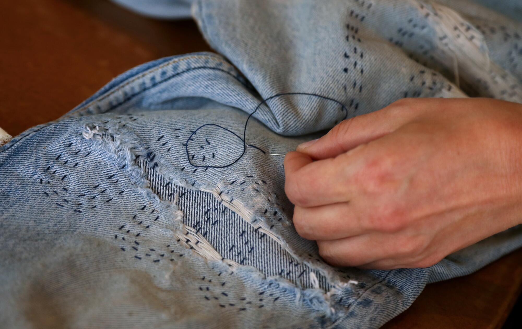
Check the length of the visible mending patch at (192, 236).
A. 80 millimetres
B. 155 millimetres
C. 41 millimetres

B

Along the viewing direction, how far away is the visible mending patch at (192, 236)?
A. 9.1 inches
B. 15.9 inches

A

